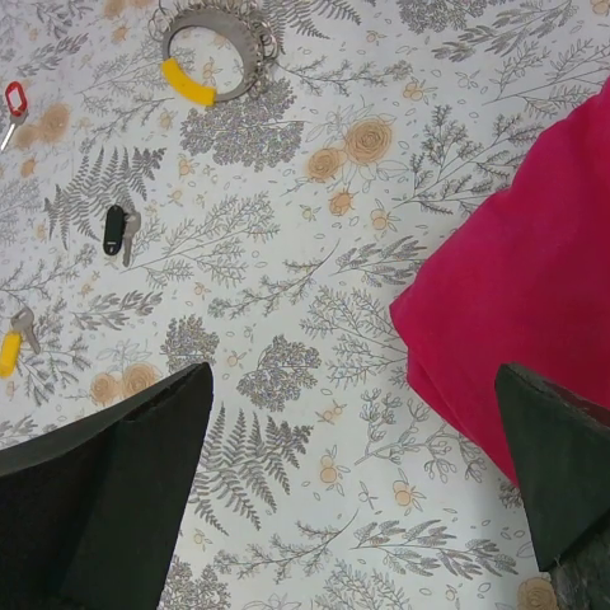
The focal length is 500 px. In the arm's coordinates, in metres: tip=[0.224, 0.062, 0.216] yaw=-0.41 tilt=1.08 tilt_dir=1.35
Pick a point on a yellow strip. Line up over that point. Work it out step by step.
Yellow strip: at (198, 94)
Where the gripper would land: (456, 386)
Gap right in the picture ≈ -0.232 m
Gap up in the picture ≈ 0.272 m
Picture right, in the arm's axes = (cos(yaw), sin(yaw)) = (cos(-0.41), sin(-0.41)) = (0.917, -0.399)
Picture up, in the arm's axes = (-sin(yaw), cos(yaw)) = (0.399, 0.917)
Move = gap right × picture right + gap up × picture up = -0.232 × (0.917, -0.399) + 0.272 × (0.399, 0.917) = (-0.104, 0.342) m
New position = tip + move = (0.224, 0.062) + (-0.104, 0.342) = (0.120, 0.404) m
Distance to move = √((-0.104)² + 0.342²) = 0.357 m
Lined up already (within 0.02 m)? 0.357 ≥ 0.02, so no
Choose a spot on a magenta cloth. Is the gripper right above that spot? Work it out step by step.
Magenta cloth: at (605, 273)
Where the gripper would land: (456, 386)
Gap right in the picture ≈ 0.093 m
Gap up in the picture ≈ 0.065 m
Picture right, in the arm's axes = (cos(yaw), sin(yaw)) = (cos(-0.41), sin(-0.41)) = (0.917, -0.399)
Picture up, in the arm's axes = (-sin(yaw), cos(yaw)) = (0.399, 0.917)
Move = gap right × picture right + gap up × picture up = 0.093 × (0.917, -0.399) + 0.065 × (0.399, 0.917) = (0.111, 0.022) m
New position = tip + move = (0.224, 0.062) + (0.111, 0.022) = (0.335, 0.084) m
Distance to move = √(0.111² + 0.022²) = 0.113 m
Lined up (within 0.02 m)? 0.113 ≥ 0.02, so no
